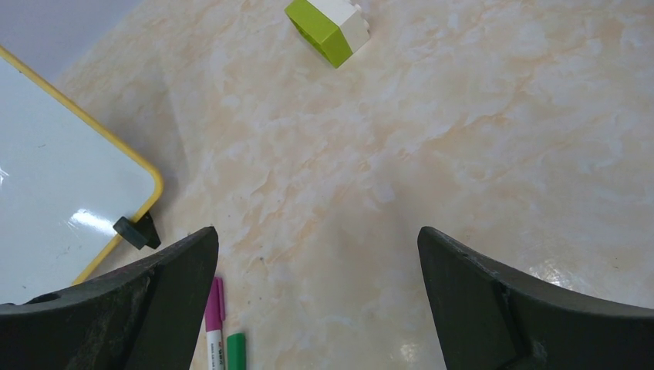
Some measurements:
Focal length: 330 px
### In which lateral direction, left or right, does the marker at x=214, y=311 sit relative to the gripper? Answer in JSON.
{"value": "left"}

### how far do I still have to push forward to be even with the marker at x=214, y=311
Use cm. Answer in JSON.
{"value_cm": 0.9}

